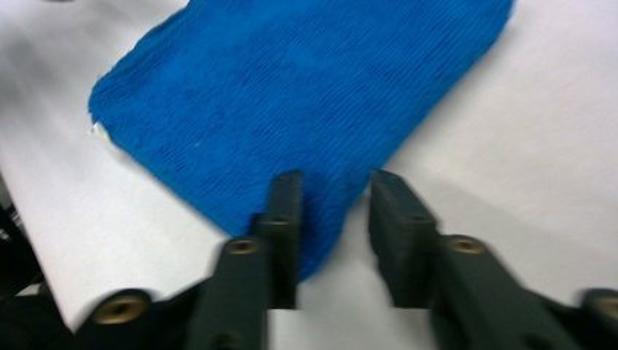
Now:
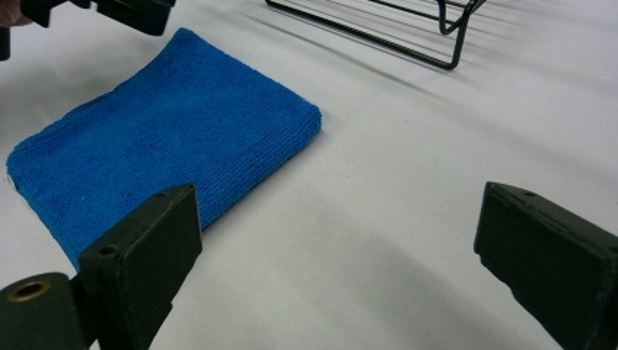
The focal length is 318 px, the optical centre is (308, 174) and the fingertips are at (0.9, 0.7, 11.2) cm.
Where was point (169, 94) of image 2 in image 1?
[267, 0]
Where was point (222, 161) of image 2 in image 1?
[395, 72]
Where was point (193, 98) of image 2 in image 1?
[305, 1]
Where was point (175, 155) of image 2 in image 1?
[315, 72]
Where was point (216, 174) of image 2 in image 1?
[393, 91]
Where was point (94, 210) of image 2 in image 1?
[219, 159]
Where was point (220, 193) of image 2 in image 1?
[406, 118]
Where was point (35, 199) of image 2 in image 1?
[139, 150]
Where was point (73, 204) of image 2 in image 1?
[188, 154]
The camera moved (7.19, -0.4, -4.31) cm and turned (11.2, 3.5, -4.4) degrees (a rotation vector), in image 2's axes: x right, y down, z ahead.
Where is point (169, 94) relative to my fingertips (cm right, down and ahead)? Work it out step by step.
Match in image 1: (267, 0)
Lens distortion: small
With the camera's turn undone = (267, 0) rotated by (-11.2, -3.5, 4.4) degrees = (261, 70)
Shift in x = 261 - 169 = 92 px
Pixels from centre = 261 - 308 = -47 px
Depth = (focal length × move right - pixels from centre × move ahead) / shift = (318 × 7.19 - (-47) × (-4.31)) / 92 = (2286.42 - 202.57) / 92 = 2083.85 / 92 = 22.7 cm
Right of the camera = (x - centre x) × depth / focal length = (169 - 308) × 22.7 / 318 = -9.9 cm
Down from the camera = (y - centre y) × depth / focal length = (94 - 174) × 22.7 / 318 = -5.7 cm
Offset = (right, down, depth) - fingertips = (-9.9, -5.7, 22.7) - (0.9, 0.7, 11.2) = (-10.8, -6.4, 11.5) cm
Would closing now pinch that exact spot? no
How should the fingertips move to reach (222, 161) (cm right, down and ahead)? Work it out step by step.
Match in image 1: (395, 72)
Lens distortion: small
With the camera's turn undone = (395, 72) rotated by (-11.2, -3.5, 4.4) degrees = (376, 144)
Shift in x = 376 - 222 = 154 px
Pixels from centre = 376 - 308 = 68 px
Depth = (focal length × move right - pixels from centre × move ahead) / shift = (318 × 7.19 - 68 × (-4.31)) / 154 = (2286.42 - (-293.08)) / 154 = 2579.5 / 154 = 16.8 cm
Right of the camera = (x - centre x) × depth / focal length = (222 - 308) × 16.8 / 318 = -4.5 cm
Down from the camera = (y - centre y) × depth / focal length = (161 - 174) × 16.8 / 318 = -0.7 cm
Offset = (right, down, depth) - fingertips = (-4.5, -0.7, 16.8) - (0.9, 0.7, 11.2) = (-5.4, -1.4, 5.6) cm
Would closing now pinch that exact spot? no
